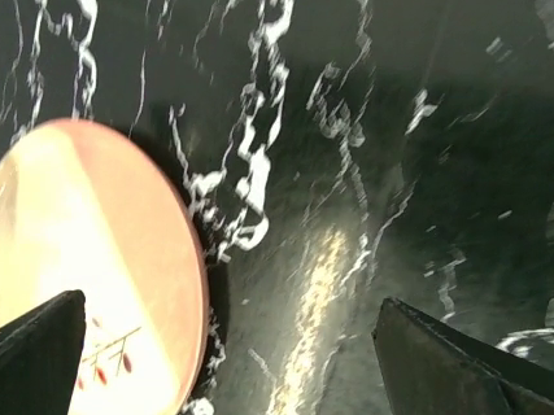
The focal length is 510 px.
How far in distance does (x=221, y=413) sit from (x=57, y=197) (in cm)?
17.2

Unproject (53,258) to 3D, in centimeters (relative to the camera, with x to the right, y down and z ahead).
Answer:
(-15.0, 3.4, 32.9)

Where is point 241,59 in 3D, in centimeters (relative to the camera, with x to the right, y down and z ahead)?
(-1.8, -7.5, 26.1)

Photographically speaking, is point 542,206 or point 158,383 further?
point 158,383

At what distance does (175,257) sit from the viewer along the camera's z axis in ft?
0.91

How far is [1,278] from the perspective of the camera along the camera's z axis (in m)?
0.35

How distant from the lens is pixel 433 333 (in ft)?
0.36

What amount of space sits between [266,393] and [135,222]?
121mm

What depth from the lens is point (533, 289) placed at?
0.668ft

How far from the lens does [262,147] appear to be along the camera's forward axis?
0.26m

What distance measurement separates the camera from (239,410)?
27.0 centimetres

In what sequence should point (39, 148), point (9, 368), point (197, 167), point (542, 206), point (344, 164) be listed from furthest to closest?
point (39, 148), point (197, 167), point (344, 164), point (542, 206), point (9, 368)

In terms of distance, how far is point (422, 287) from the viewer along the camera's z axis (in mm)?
223

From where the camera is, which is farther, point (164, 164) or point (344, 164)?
point (164, 164)

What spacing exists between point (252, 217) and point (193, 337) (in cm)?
7.4

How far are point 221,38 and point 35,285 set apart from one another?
211 millimetres

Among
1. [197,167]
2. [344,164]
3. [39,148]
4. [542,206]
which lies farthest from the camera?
[39,148]

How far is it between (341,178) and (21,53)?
0.25m

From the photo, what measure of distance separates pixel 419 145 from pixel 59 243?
0.23 m

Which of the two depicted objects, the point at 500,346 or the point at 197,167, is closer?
the point at 500,346

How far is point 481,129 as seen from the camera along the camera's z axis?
211mm

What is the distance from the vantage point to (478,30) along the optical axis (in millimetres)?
211

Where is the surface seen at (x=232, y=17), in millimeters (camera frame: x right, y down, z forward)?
(-23, -96, 263)
